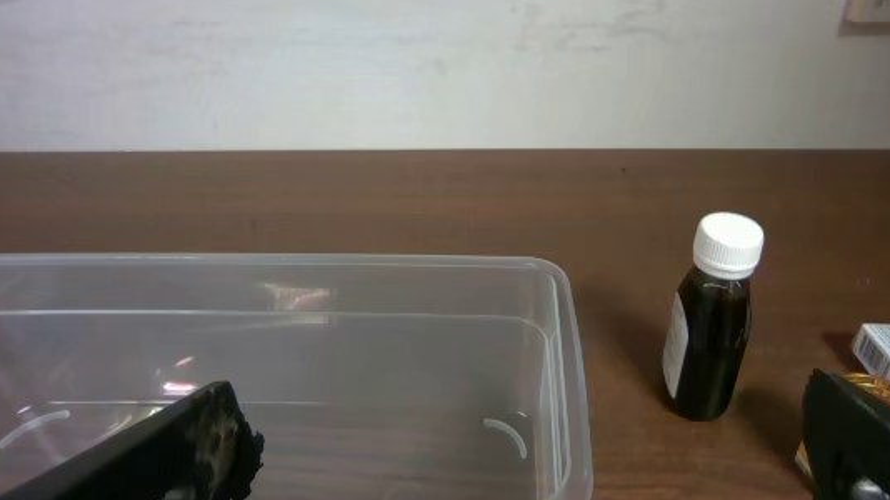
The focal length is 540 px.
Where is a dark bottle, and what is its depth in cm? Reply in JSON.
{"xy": [710, 312], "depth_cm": 26.7}
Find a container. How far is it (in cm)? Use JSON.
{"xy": [399, 359], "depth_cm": 29.3}
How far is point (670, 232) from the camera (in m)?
0.475
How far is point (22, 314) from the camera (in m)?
0.280
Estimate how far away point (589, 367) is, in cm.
33.9
